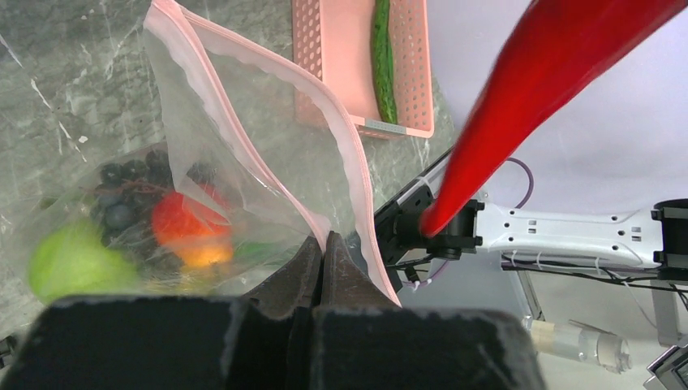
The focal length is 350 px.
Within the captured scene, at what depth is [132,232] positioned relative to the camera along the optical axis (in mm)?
341

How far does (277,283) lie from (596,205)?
73.6cm

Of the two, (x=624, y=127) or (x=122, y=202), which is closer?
(x=122, y=202)

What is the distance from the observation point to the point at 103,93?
1.136 feet

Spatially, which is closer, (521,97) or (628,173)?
(521,97)

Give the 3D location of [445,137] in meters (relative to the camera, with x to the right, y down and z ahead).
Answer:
(0.208, -0.120, 0.707)

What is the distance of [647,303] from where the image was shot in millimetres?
660

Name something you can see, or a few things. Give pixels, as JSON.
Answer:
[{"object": "zipper", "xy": [344, 137]}]

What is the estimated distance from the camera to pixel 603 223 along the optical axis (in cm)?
41.7

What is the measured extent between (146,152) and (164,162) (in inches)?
0.78

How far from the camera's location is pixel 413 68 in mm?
572

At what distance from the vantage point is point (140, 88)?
36.6cm

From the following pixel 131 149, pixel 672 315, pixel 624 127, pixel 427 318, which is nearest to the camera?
pixel 427 318

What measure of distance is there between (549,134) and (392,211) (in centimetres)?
33.1

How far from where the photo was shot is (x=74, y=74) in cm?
33.3

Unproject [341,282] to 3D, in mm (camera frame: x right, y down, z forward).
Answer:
(-1, 22, 89)

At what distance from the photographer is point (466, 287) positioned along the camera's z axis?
0.700m

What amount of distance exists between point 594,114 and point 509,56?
0.611 meters
